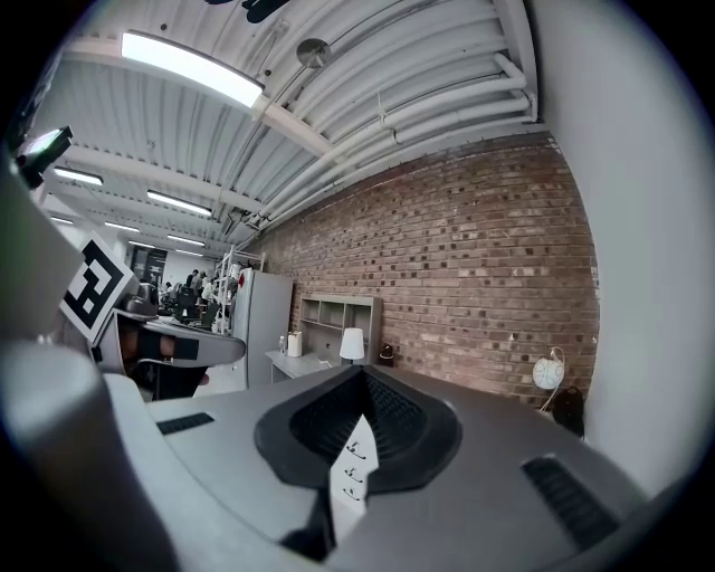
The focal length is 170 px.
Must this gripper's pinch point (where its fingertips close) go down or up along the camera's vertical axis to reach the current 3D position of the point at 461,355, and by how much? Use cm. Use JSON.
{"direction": "down", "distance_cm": 35.9}

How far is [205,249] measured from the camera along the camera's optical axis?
3930 mm

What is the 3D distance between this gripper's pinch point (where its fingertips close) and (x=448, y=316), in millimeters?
1032

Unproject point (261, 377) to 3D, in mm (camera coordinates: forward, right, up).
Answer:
(1634, -1122, -1028)

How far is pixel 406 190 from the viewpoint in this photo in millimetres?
1295

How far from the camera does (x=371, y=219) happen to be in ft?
4.844

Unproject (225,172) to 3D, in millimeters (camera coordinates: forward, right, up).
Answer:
(1880, -2064, 1733)

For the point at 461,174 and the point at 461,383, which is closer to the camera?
the point at 461,383

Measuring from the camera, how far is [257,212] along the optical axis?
2.701 m

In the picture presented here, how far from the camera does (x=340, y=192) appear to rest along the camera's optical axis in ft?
6.074

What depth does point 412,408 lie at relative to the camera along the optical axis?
6.1cm

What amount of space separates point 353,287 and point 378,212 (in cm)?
70.5

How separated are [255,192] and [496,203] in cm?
330.7

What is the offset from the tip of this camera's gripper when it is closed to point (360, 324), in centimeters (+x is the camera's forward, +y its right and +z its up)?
(124.5, 0.1, -25.5)

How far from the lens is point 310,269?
195.3cm

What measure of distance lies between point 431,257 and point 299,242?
177.2 centimetres

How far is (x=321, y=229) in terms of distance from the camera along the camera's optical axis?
194.6cm

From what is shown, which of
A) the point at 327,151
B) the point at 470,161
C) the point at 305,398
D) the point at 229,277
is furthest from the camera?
the point at 229,277

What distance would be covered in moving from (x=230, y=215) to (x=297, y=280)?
2.420 metres

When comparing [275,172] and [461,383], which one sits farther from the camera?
[275,172]

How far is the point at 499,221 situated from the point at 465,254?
1.004 feet

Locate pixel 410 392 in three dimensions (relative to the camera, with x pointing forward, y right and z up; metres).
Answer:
(0.069, 0.023, -0.049)

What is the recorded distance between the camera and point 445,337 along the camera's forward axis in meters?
0.964

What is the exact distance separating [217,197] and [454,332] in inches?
142.20

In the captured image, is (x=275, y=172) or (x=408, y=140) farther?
(x=275, y=172)

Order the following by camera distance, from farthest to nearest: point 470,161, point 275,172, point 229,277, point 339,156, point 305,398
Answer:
1. point 229,277
2. point 275,172
3. point 339,156
4. point 470,161
5. point 305,398

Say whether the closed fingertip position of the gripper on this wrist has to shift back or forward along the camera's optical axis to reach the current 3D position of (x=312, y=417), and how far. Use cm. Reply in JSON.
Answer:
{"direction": "back", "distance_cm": 4.7}
